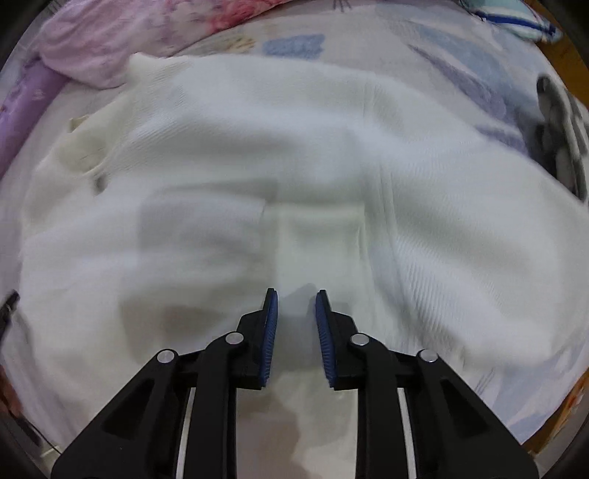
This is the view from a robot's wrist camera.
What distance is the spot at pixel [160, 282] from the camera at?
12.1 centimetres
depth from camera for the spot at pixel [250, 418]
11.3 centimetres
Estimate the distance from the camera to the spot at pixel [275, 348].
11.9 centimetres
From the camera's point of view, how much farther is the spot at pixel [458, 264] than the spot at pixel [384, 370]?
4.9 centimetres
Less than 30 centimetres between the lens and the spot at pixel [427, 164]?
yes
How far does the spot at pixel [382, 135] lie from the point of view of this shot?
12.5 centimetres
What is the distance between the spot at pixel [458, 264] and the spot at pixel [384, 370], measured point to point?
9.0 centimetres
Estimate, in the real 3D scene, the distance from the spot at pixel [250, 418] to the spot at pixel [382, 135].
20.1 centimetres
